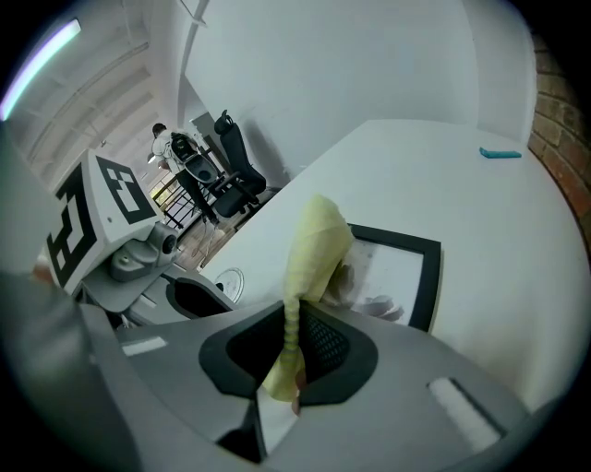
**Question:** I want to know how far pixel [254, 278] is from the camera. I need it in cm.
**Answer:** about 17.1 centimeters

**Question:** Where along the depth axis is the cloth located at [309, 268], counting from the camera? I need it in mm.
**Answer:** about 103 millimeters

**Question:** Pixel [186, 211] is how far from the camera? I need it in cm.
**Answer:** about 269.1 centimeters

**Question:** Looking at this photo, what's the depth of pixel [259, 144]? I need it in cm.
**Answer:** about 130.8 centimeters

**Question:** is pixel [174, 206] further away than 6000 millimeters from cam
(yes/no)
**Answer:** no

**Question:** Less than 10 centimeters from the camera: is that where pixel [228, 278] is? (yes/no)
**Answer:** no

